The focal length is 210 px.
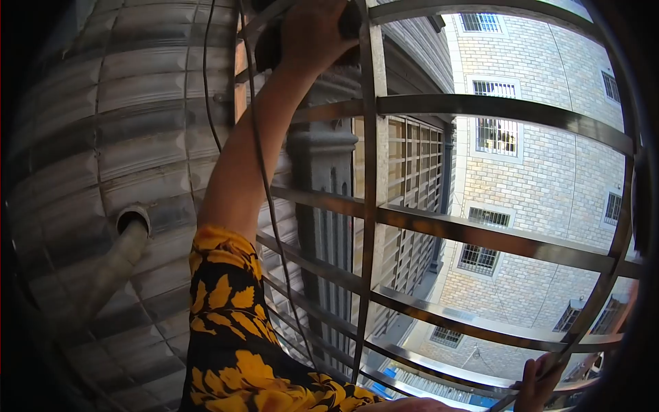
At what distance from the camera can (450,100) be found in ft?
0.456

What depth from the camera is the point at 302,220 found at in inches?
23.41

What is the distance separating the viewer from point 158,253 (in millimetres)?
325

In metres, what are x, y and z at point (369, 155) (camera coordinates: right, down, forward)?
(0.043, -0.048, 0.211)

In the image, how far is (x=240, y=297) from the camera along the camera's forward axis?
0.547 feet

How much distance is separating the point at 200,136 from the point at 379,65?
35.7cm

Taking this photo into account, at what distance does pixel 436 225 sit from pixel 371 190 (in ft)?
0.254

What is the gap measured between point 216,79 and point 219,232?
0.358 metres

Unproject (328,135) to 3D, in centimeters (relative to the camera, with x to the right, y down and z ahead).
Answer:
(0.2, -17.1, 51.8)

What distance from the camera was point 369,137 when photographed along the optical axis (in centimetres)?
20.5

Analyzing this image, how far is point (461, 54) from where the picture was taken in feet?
15.669

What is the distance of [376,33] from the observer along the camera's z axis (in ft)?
0.575

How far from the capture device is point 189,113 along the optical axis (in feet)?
1.091

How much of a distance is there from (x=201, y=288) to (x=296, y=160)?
42.1 centimetres

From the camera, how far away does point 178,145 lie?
1.070 feet

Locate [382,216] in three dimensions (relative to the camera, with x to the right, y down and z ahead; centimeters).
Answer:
(6.0, 1.4, 22.2)
